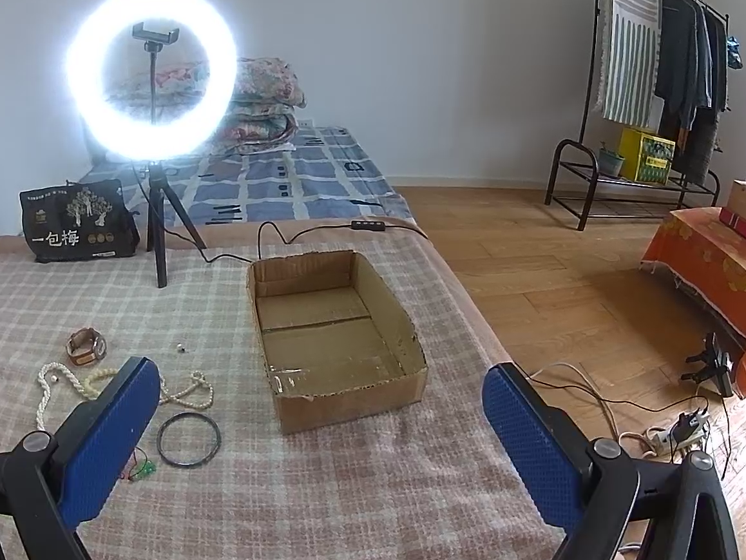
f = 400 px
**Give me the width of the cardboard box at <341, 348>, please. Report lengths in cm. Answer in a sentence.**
The real-world width of the cardboard box at <341, 348> is close to 18.7 cm.

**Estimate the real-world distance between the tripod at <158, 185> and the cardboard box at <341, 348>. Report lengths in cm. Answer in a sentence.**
A straight line from the tripod at <158, 185> to the cardboard box at <341, 348> would be 39.1 cm long.

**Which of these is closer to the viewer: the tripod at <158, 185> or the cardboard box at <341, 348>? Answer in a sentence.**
Between the tripod at <158, 185> and the cardboard box at <341, 348>, the one closer to the camera is the cardboard box.

